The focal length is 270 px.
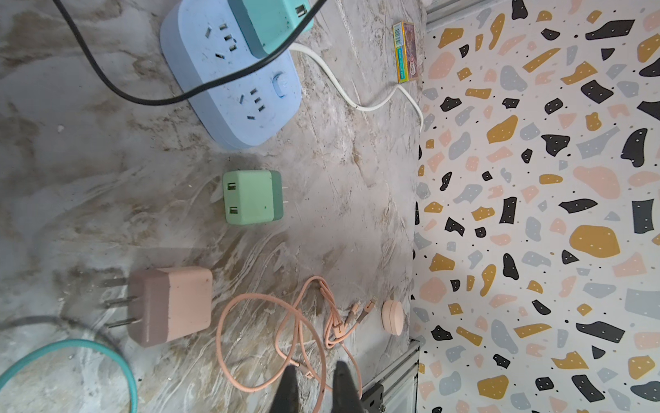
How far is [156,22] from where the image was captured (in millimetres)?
182

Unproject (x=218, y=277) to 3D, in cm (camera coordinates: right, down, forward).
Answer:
(-9.2, 5.5, 21.8)

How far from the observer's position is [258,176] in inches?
8.66

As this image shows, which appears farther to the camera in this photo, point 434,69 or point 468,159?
point 434,69

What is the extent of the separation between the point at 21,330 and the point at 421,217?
26.47 inches

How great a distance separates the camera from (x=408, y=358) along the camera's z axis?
0.591m

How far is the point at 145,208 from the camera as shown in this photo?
173 millimetres

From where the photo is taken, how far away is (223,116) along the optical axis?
7.54 inches

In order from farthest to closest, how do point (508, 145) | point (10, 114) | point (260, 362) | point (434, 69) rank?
point (434, 69) → point (508, 145) → point (260, 362) → point (10, 114)

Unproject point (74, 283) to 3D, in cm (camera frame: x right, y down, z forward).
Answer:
(-14.4, 4.0, 14.2)

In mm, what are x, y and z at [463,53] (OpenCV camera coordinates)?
(301, -324, 672)

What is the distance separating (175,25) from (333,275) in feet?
0.930

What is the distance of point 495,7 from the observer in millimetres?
647

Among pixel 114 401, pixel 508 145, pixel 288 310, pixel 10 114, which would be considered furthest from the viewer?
pixel 508 145

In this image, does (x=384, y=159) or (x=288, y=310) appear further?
(x=384, y=159)

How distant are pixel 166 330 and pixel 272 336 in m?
0.128

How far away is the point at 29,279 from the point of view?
12.8 cm

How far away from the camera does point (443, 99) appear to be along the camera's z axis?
68.5 cm

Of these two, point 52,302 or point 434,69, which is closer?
point 52,302

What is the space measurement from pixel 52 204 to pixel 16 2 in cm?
9.2

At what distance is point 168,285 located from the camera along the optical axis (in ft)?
0.525

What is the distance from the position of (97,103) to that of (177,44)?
0.058 meters
